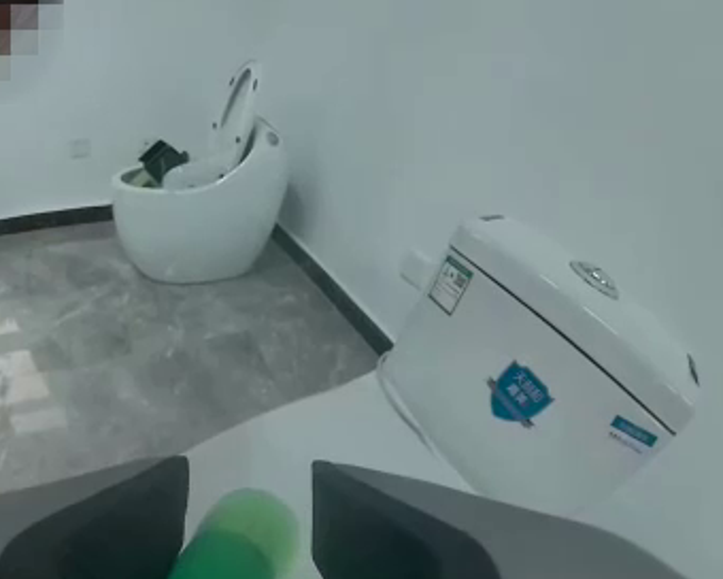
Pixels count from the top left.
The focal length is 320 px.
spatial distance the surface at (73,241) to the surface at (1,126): 80 cm.
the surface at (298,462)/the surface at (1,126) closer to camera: The surface at (298,462).
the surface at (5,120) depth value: 89 cm.
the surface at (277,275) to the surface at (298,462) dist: 132 cm.
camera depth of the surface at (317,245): 158 cm.
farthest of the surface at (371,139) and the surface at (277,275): The surface at (277,275).
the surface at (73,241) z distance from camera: 130 cm.
